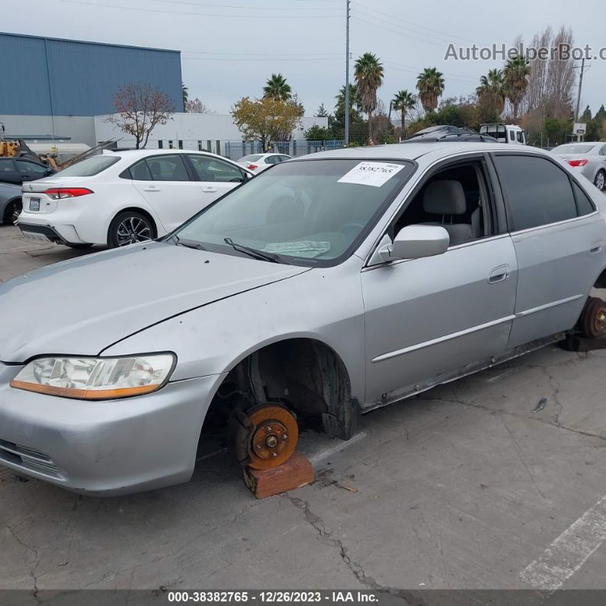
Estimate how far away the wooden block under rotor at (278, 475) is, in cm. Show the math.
Edges: (246, 485), (313, 466)
True span ≈ 34.6 cm
Apparent span = √((313 − 246)² + (485 − 466)²) = 70 px
Focal length ≈ 610 px
Depth = focal length × true span ÷ apparent span = 610 × 34.6 ÷ 70 = 301.5 cm
